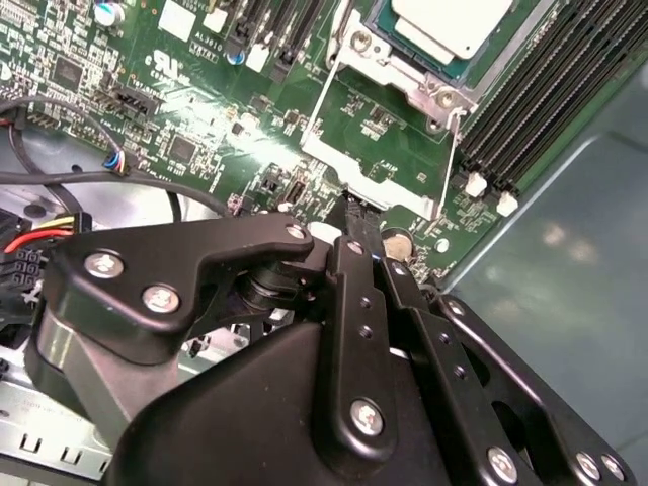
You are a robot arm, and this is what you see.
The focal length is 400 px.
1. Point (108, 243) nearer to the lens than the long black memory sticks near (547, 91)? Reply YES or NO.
YES
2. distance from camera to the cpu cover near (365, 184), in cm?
20.6 centimeters
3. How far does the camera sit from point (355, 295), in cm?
9.8 centimeters
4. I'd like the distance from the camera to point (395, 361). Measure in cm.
9.4 centimeters
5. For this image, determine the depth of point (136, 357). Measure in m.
0.068 meters
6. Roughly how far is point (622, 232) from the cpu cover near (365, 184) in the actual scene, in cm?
12.6 centimeters
